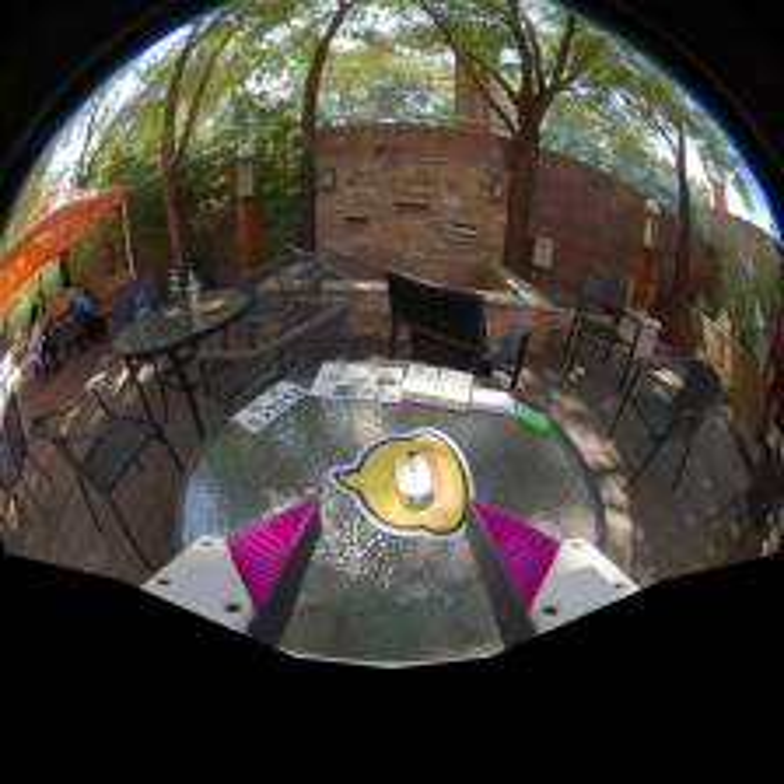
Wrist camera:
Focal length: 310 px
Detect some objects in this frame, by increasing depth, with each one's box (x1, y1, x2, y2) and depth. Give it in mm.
1. round glass patio table: [178, 396, 606, 665]; 338 mm
2. white computer mouse: [396, 452, 430, 504]; 497 mm
3. green plastic object: [514, 402, 553, 434]; 639 mm
4. open book: [402, 364, 472, 410]; 694 mm
5. black metal chair: [196, 298, 350, 413]; 925 mm
6. round glass patio table: [112, 290, 252, 438]; 1064 mm
7. black metal chair: [385, 270, 532, 392]; 1167 mm
8. black metal chair: [564, 273, 640, 388]; 2240 mm
9. black metal chair: [238, 252, 326, 346]; 2274 mm

